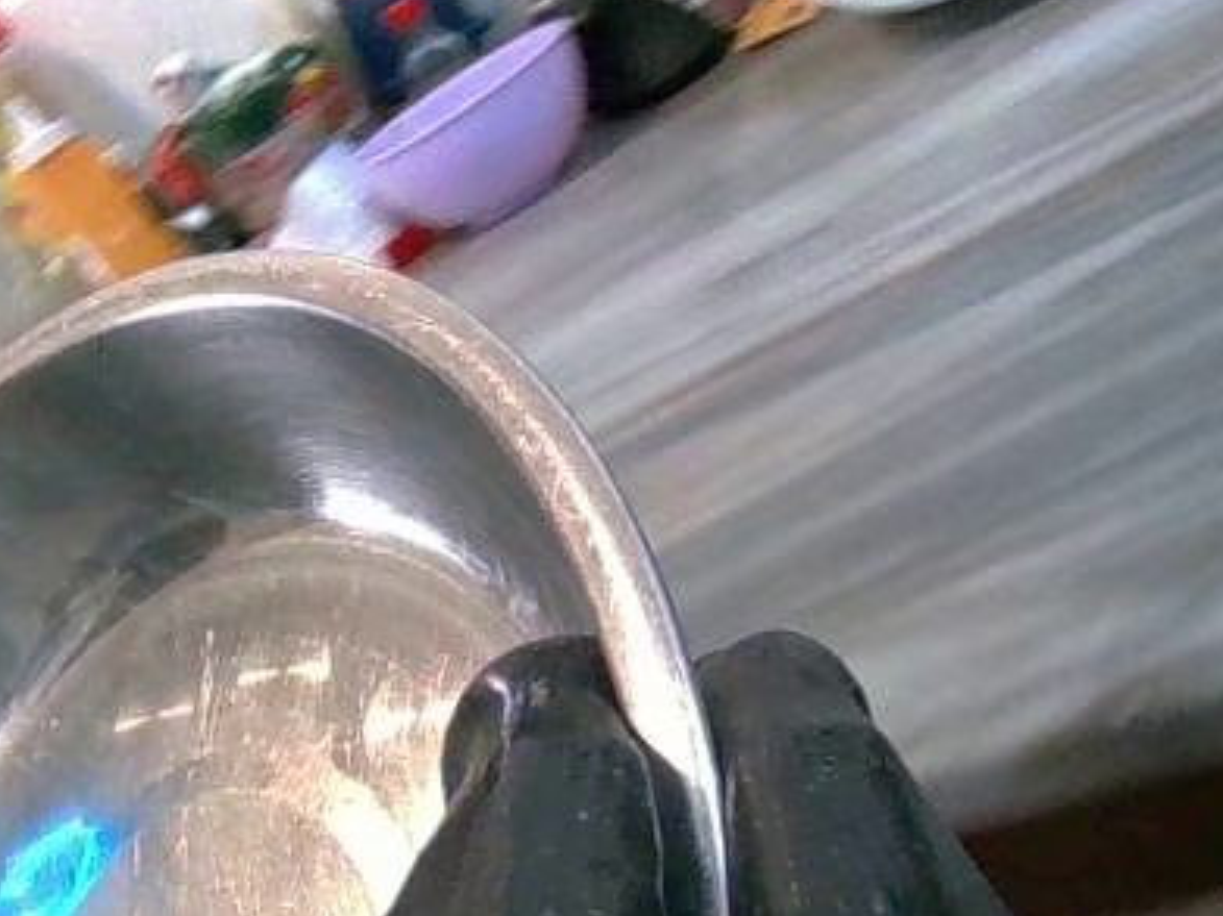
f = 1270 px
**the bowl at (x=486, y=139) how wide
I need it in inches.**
5.2 inches

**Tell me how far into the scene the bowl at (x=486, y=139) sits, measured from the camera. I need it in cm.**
66.8 centimetres

